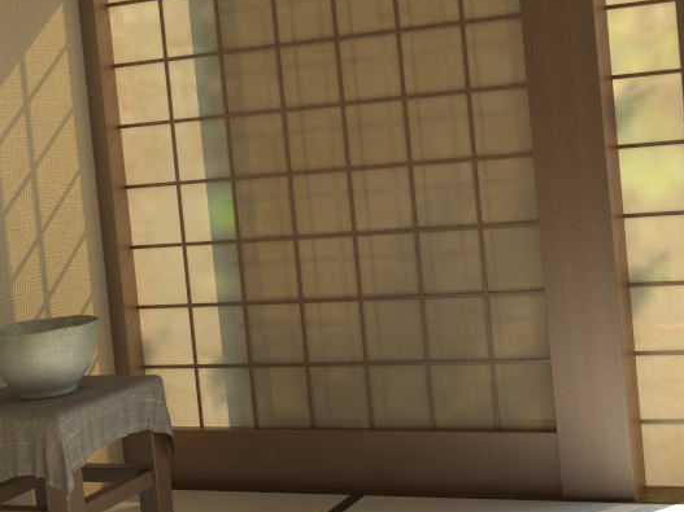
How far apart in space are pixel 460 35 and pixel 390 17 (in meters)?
0.29

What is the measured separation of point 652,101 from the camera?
156 inches

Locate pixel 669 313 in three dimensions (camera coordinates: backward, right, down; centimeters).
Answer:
(-403, 116, 21)

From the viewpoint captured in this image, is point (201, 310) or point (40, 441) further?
point (201, 310)

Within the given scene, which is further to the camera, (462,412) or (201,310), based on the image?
(201,310)

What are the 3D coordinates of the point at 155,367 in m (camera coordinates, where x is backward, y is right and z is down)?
(-4.89, -0.76, 0.46)

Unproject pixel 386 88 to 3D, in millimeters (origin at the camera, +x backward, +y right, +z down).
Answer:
(-4283, 164, -626)

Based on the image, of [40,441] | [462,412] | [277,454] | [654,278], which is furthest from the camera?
[277,454]

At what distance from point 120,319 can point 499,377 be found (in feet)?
5.25

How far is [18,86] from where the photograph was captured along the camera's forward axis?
4.41 meters

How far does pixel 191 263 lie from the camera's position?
15.6ft

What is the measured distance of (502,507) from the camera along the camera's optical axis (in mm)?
4062

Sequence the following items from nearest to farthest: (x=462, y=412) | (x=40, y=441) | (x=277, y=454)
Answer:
(x=40, y=441)
(x=462, y=412)
(x=277, y=454)

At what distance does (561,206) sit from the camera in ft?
13.0

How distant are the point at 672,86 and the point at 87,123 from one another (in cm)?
234

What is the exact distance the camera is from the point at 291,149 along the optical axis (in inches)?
177

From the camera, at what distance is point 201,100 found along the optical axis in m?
4.64

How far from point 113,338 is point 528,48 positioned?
2.11m

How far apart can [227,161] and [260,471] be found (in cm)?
124

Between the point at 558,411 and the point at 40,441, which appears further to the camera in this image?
the point at 558,411

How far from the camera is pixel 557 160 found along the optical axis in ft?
12.9

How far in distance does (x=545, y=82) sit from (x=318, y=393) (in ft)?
5.03

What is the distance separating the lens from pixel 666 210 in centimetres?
399
